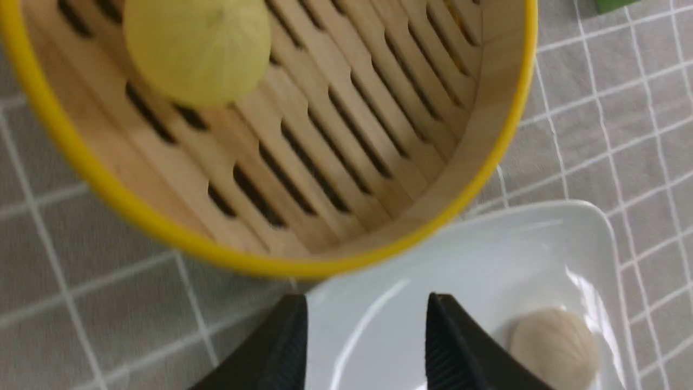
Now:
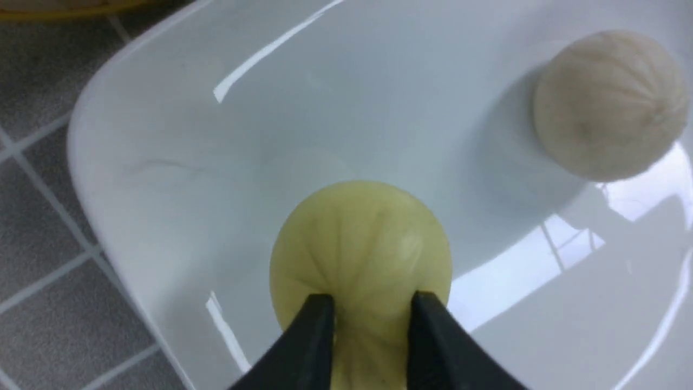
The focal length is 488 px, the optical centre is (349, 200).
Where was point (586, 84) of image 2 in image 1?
[546, 345]
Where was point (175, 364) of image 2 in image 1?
out of view
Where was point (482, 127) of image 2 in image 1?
hidden
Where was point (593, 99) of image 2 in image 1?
[549, 355]
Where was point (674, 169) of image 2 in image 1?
out of view
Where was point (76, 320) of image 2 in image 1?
out of view
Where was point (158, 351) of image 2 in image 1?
out of view
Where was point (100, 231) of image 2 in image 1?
hidden
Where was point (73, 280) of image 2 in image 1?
out of view
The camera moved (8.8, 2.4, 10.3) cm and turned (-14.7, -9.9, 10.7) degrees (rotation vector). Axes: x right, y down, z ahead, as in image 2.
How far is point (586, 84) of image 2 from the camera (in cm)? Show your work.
Same point in image 1: (546, 345)
Lens distortion: small
Without the rotation = (546, 345) rotated by (14.7, 9.9, -10.7) degrees = (657, 174)
Disparity in y = 174 - 84 = 90 px
Pixels from centre = 174 - 200 = -26 px
Depth = (focal length · move down - pixels from centre · move ahead) / disparity = (488 · 2.4 - (-26) · 10.3) / 90 = (1171.2 - (-267.8)) / 90 = 1439 / 90 = 16.0 cm
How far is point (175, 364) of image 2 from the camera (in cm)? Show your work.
Same point in image 1: out of view, so can't triangulate
Depth ≈ 16.7 cm
